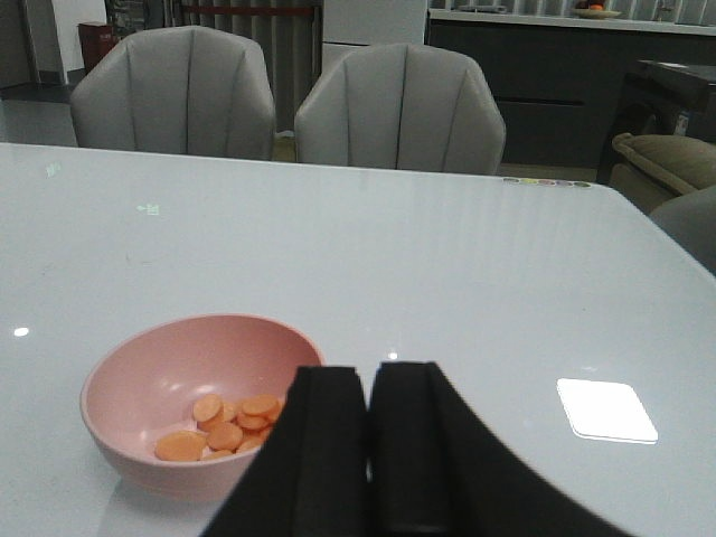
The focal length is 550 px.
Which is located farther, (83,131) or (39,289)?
(83,131)

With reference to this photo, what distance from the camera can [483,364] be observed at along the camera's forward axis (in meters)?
0.439

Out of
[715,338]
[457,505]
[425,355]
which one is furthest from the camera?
[715,338]

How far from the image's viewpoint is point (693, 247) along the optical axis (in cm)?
70.3

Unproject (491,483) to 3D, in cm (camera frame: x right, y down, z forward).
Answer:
(1.8, 3.1, 7.5)

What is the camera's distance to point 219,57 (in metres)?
1.336

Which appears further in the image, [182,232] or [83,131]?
[83,131]

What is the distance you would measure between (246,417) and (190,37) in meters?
1.246

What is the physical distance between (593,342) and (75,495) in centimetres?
40.2

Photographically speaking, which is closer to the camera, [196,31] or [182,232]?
[182,232]

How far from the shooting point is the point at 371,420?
102 mm

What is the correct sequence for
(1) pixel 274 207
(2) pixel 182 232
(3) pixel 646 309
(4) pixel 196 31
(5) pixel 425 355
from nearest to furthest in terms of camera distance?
(5) pixel 425 355 < (3) pixel 646 309 < (2) pixel 182 232 < (1) pixel 274 207 < (4) pixel 196 31

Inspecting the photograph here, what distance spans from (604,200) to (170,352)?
26.83 inches

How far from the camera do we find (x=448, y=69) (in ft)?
4.188

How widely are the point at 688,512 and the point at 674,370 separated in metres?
0.152

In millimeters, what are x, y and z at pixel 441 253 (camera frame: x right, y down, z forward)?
(98, -3, 622)

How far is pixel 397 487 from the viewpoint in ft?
0.272

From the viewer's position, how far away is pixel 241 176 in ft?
2.770

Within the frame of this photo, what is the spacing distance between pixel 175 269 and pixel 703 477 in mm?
467

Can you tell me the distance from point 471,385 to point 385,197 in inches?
16.36

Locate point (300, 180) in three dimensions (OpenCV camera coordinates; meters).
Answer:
(-0.082, -0.114, 0.835)

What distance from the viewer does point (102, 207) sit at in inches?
27.46

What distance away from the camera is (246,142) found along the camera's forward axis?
1309mm
